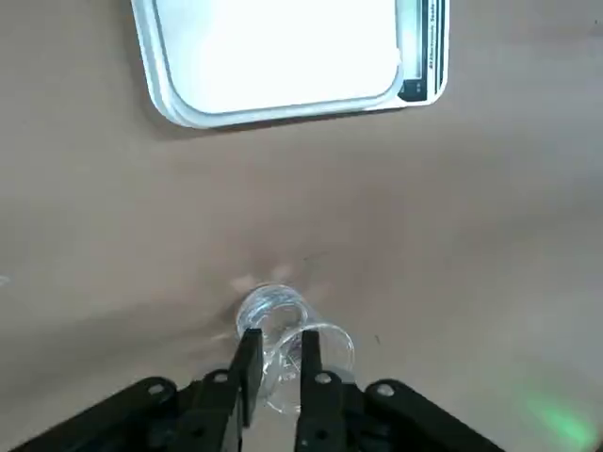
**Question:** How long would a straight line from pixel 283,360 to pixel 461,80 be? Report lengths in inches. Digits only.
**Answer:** 10.1

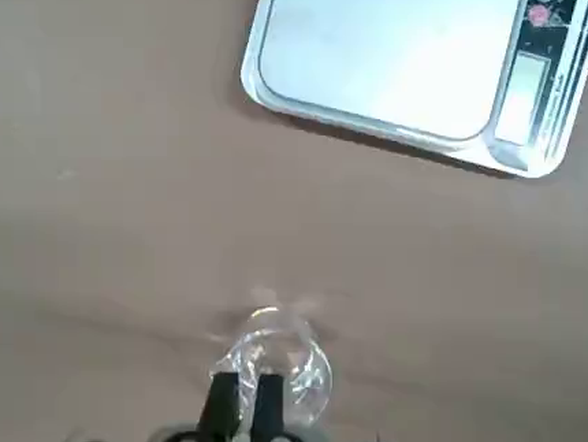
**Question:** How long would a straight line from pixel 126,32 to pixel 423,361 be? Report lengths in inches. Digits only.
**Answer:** 11.3

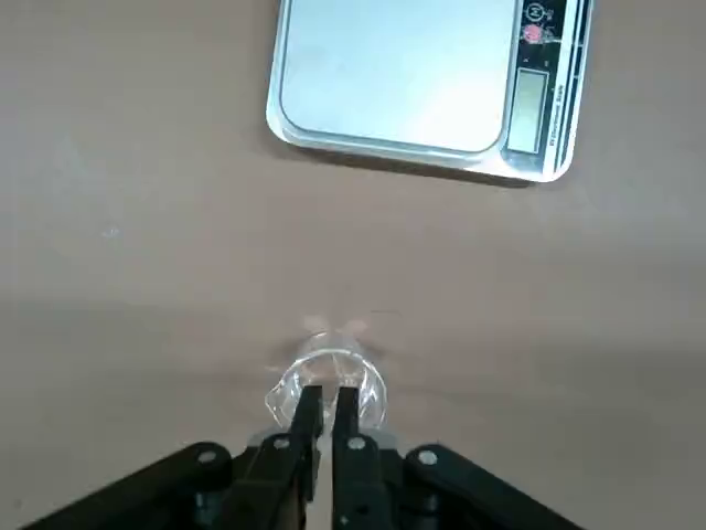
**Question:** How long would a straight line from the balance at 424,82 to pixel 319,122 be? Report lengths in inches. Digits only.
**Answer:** 2.7

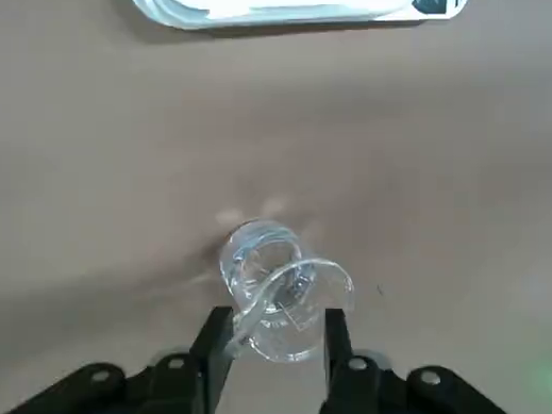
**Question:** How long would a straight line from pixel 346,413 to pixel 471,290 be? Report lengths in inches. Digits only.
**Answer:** 12.6

